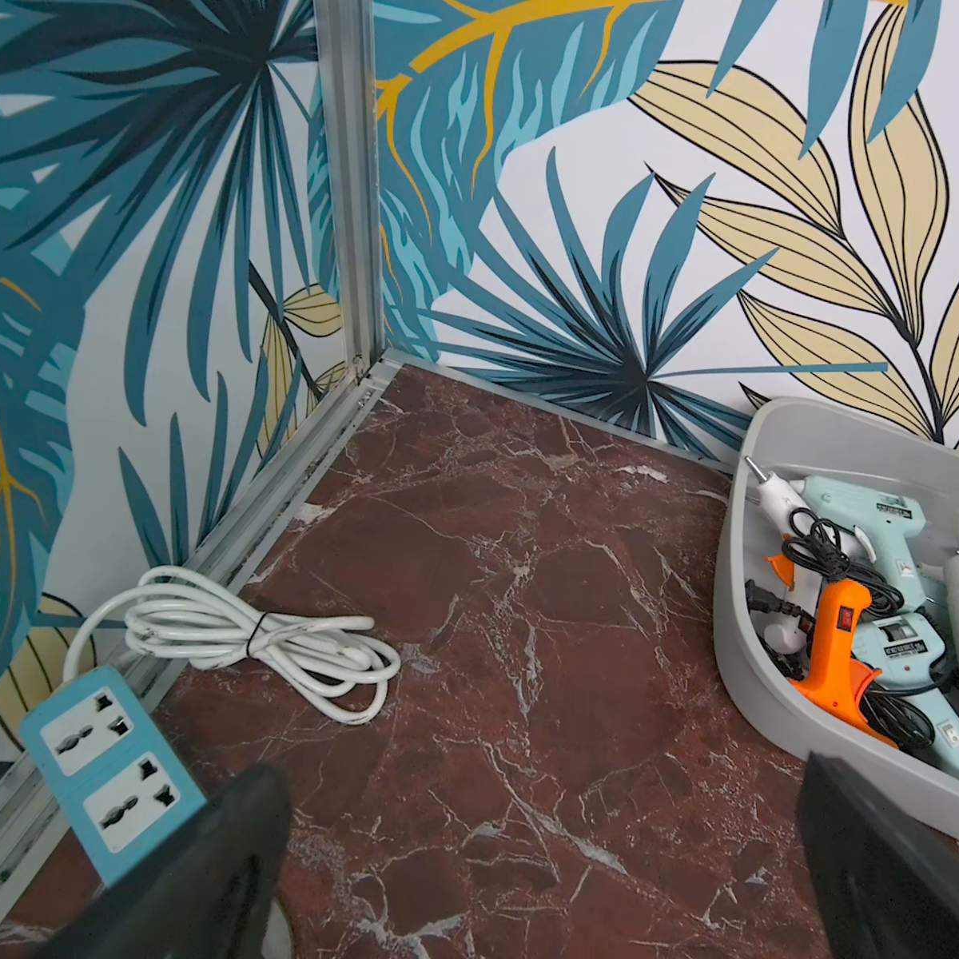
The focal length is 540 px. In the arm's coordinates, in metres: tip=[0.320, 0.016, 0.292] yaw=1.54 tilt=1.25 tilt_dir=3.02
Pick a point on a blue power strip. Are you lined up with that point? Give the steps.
Blue power strip: pixel (125, 790)
Going straight down, the gripper lands at: (419, 946)
Error right in the image: about -0.165 m
Error up in the image: about 0.056 m
Image right, in the arm's axes = (cos(yaw), sin(yaw)) = (cos(1.54), sin(1.54)) = (0.031, 1.000)
Image up, in the arm's axes = (-sin(yaw), cos(yaw)) = (-1.000, 0.031)
Move = error right * image right + error up * image up = -0.165 * (0.031, 1.000) + 0.056 * (-1.000, 0.031) = (-0.061, -0.163) m
New position = tip + move = (0.320, 0.016) + (-0.061, -0.163) = (0.259, -0.147) m
Distance to move = sqrt((-0.061)^2 + (-0.163)^2) = 0.174 m
Lined up (within 0.02 m)? 0.174 >= 0.02, so no
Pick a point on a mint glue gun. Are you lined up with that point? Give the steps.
Mint glue gun: pixel (898, 644)
Going straight down, the gripper lands at: (419, 946)
Error right in the image: about 0.325 m
Error up in the image: about 0.163 m
Image right, in the arm's axes = (cos(yaw), sin(yaw)) = (cos(1.54), sin(1.54)) = (0.031, 1.000)
Image up, in the arm's axes = (-sin(yaw), cos(yaw)) = (-1.000, 0.031)
Move = error right * image right + error up * image up = 0.325 * (0.031, 1.000) + 0.163 * (-1.000, 0.031) = (-0.153, 0.330) m
New position = tip + move = (0.320, 0.016) + (-0.153, 0.330) = (0.167, 0.346) m
Distance to move = sqrt((-0.153)^2 + 0.330^2) = 0.364 m
Lined up (within 0.02 m)? 0.364 >= 0.02, so no
